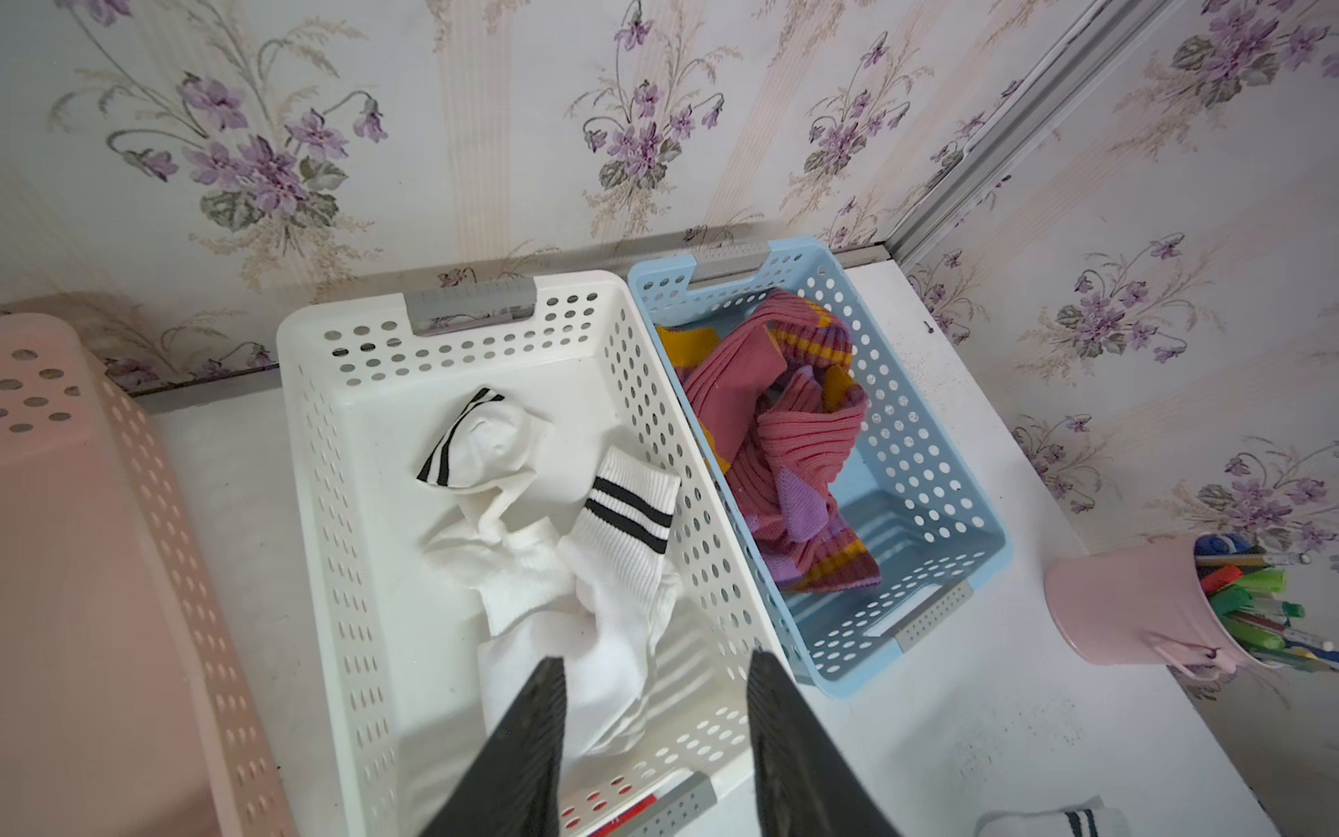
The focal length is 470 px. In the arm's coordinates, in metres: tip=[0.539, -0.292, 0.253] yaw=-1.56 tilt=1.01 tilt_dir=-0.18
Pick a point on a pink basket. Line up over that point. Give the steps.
Pink basket: pixel (123, 669)
Where the gripper would land: (551, 688)
Gap right in the image: about -0.214 m
Gap up in the image: about 0.006 m
Image right, in the arm's axes = (cos(yaw), sin(yaw)) = (cos(-1.56), sin(-1.56)) = (0.011, -1.000)
Image up, in the arm's axes = (-sin(yaw), cos(yaw)) = (1.000, 0.011)
Move = gap right * image right + gap up * image up = -0.214 * (0.011, -1.000) + 0.006 * (1.000, 0.011) = (0.004, 0.214) m
Goal = tip + move = (0.539, -0.292) + (0.004, 0.214) = (0.543, -0.078) m
Distance to move = sqrt(0.004^2 + 0.214^2) = 0.214 m
Lined up before moving (within 0.02 m)? 0.214 >= 0.02, so no
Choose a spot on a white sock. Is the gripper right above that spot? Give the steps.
White sock: pixel (518, 573)
Where the gripper would land: (551, 688)
Gap right in the image: about -0.029 m
Gap up in the image: about 0.055 m
Image right, in the arm's axes = (cos(yaw), sin(yaw)) = (cos(-1.56), sin(-1.56)) = (0.011, -1.000)
Image up, in the arm's axes = (-sin(yaw), cos(yaw)) = (1.000, 0.011)
Move = gap right * image right + gap up * image up = -0.029 * (0.011, -1.000) + 0.055 * (1.000, 0.011) = (0.055, 0.030) m
Goal = tip + move = (0.539, -0.292) + (0.055, 0.030) = (0.594, -0.262) m
Distance to move = sqrt(0.055^2 + 0.030^2) = 0.063 m
Lined up (within 0.02 m)? 0.063 >= 0.02, so no
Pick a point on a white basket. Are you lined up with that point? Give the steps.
White basket: pixel (379, 385)
Where the gripper would land: (551, 688)
Gap right in the image: about -0.138 m
Gap up in the image: about 0.172 m
Image right, in the arm's axes = (cos(yaw), sin(yaw)) = (cos(-1.56), sin(-1.56)) = (0.011, -1.000)
Image up, in the arm's axes = (-sin(yaw), cos(yaw)) = (1.000, 0.011)
Move = gap right * image right + gap up * image up = -0.138 * (0.011, -1.000) + 0.172 * (1.000, 0.011) = (0.170, 0.140) m
Goal = tip + move = (0.539, -0.292) + (0.170, 0.140) = (0.709, -0.152) m
Distance to move = sqrt(0.170^2 + 0.140^2) = 0.220 m
Lined up (within 0.02 m)? 0.220 >= 0.02, so no
